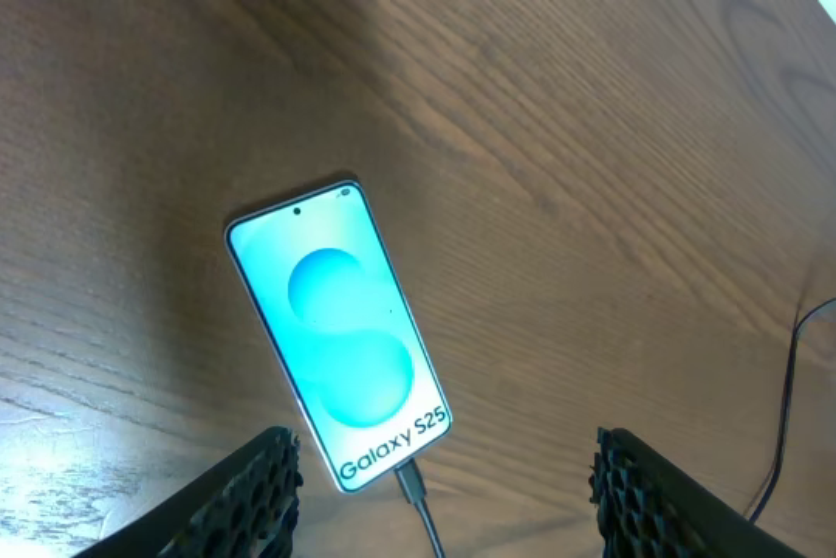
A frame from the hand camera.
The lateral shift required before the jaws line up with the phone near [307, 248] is 6 cm left.
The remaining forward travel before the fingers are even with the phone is 15 cm.
